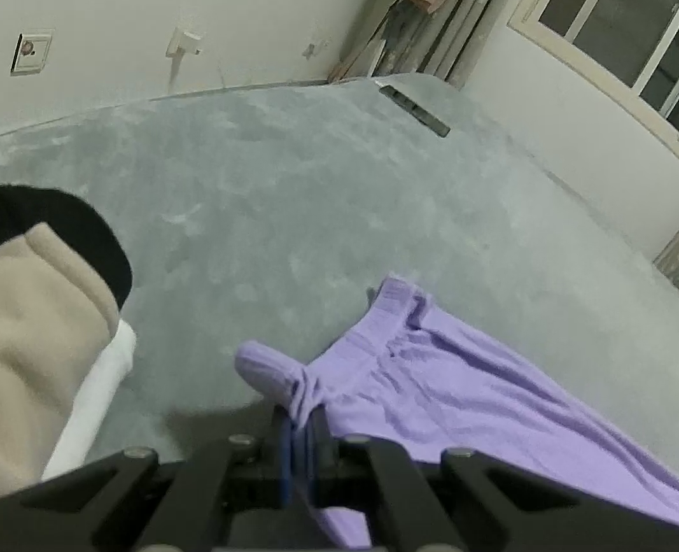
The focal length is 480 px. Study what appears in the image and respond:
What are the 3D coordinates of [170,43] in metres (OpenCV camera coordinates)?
(-0.464, -0.669, 1.167)

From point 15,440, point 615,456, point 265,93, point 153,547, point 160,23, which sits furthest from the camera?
point 160,23

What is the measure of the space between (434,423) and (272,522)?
108mm

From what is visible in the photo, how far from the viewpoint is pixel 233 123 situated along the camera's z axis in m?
0.421

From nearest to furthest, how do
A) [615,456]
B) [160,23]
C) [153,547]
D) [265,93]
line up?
1. [153,547]
2. [615,456]
3. [265,93]
4. [160,23]

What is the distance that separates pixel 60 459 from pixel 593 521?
15.3 centimetres

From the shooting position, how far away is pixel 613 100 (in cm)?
206.1

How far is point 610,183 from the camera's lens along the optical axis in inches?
86.82

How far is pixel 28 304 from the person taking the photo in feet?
0.405

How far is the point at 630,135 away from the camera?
2082 millimetres

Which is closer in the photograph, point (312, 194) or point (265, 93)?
point (312, 194)

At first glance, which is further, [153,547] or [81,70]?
[81,70]

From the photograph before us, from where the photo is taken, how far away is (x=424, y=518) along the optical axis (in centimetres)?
6.8

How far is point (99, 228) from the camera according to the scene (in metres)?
0.155

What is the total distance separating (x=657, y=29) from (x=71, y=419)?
2.926 metres

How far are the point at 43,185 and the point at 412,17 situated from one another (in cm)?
228.3

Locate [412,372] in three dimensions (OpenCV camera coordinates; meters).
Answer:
(0.043, 0.056, 0.273)

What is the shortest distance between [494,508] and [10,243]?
158mm

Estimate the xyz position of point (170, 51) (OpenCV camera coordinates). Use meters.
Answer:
(-0.472, -0.652, 1.188)

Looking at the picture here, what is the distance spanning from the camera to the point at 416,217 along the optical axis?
1.562 feet

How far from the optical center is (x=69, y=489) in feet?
0.238

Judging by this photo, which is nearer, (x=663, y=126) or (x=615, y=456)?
(x=615, y=456)

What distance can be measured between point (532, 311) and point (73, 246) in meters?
0.435
